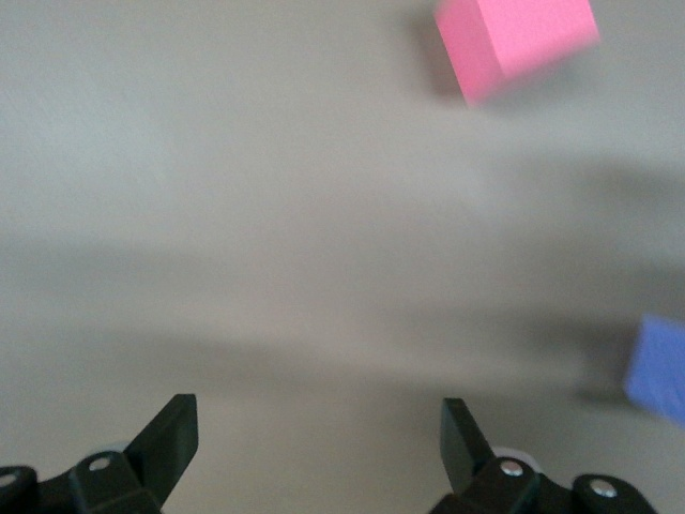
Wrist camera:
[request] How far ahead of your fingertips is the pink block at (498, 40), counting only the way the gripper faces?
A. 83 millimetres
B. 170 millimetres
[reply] A
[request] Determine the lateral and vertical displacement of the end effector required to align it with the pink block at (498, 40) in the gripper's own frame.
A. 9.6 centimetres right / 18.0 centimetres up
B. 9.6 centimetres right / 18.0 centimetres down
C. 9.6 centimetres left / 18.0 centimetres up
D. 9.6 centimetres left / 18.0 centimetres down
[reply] A
